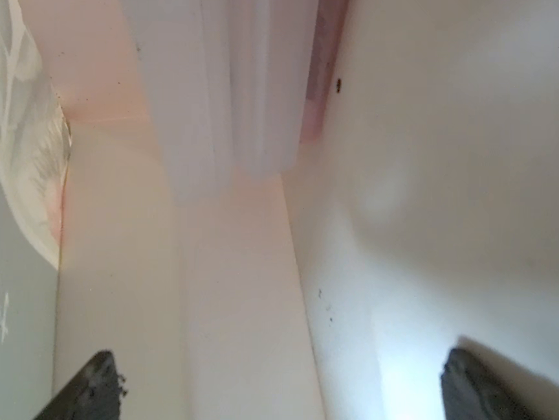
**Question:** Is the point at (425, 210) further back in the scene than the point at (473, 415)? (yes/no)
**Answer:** Yes

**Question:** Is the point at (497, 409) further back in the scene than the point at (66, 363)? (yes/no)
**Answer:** No

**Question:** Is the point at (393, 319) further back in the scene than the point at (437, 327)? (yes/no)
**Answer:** Yes

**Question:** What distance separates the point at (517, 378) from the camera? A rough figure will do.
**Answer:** 9 centimetres

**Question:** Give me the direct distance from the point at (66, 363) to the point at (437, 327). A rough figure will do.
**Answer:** 22 centimetres

